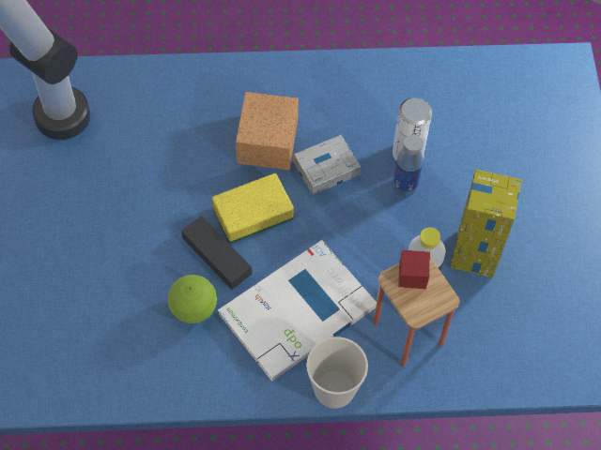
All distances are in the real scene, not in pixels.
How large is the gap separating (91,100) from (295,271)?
489mm

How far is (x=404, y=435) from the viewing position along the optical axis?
7.848 ft

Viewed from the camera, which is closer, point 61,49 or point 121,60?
point 61,49

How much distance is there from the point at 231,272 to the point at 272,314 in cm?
9.5

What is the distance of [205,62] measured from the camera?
2049mm

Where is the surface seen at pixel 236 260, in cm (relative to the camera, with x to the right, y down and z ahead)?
(-10.2, 5.6, 183.2)

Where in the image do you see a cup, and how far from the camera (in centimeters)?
(336, 370), 176.8 centimeters

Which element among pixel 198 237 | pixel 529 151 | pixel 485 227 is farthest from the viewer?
pixel 529 151

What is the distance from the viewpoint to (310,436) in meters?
2.388

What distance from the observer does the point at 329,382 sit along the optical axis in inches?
69.23

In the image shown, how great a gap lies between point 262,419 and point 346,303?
22.6 centimetres

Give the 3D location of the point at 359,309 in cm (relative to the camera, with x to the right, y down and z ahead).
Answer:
(9.2, 13.3, 180.6)

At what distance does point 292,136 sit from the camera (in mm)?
1908

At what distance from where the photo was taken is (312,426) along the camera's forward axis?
239.9 centimetres

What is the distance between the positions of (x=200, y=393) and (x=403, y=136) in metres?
0.527

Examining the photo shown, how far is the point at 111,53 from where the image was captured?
2.851 m

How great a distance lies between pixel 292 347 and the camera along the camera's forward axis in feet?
5.820

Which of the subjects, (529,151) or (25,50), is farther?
(529,151)
